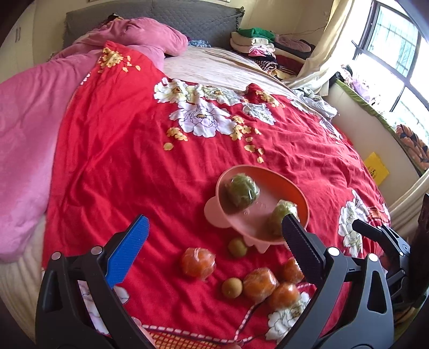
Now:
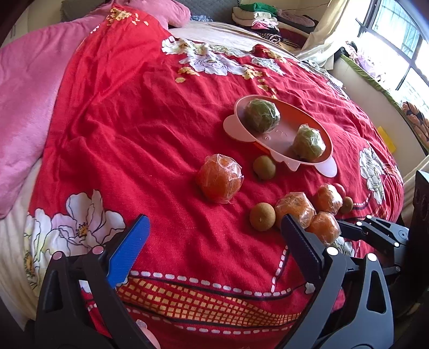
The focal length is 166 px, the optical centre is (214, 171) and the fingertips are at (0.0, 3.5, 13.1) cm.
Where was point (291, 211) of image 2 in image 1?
[254, 288]
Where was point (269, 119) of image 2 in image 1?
[247, 200]
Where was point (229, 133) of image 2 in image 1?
[209, 219]
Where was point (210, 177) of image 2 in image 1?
[189, 267]
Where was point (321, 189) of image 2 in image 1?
[288, 263]
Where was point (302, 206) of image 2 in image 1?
[264, 283]
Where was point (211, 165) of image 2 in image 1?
[190, 259]
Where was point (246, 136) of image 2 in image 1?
[223, 222]
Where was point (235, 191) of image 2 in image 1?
[209, 274]
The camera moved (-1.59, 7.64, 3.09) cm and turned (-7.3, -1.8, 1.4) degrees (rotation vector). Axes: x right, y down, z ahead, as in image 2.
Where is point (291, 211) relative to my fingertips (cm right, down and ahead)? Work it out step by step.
In image 1: (254, 288)
Lens distortion: too large to triangulate
Depth by eye ≈ 13.9 cm
Right of the camera ≈ 7.2 cm
Down from the camera ≈ 3.7 cm
Offset = (right, down, depth) − fingertips = (7.2, 3.7, 13.9) − (0.0, 3.5, 13.1) = (7.2, 0.2, 0.8) cm
Between the fingers? no
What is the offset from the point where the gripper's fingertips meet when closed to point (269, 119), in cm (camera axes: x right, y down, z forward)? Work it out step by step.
In image 1: (247, 200)
Lens distortion: too large to triangulate
Depth by eye ≈ 19.4 cm
Right of the camera ≈ 7.0 cm
Down from the camera ≈ -6.6 cm
Offset = (right, down, depth) − fingertips = (7.0, -6.6, 19.4) − (0.0, 3.5, 13.1) = (7.0, -10.1, 6.3) cm
Between the fingers? no
